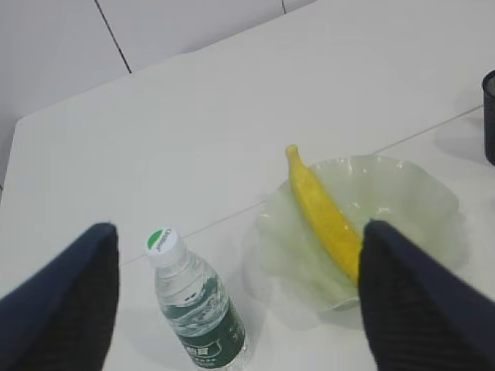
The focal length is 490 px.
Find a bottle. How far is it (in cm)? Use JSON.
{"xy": [195, 304], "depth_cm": 42.6}
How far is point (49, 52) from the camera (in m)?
1.070
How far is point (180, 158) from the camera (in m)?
0.812
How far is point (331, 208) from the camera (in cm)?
57.1
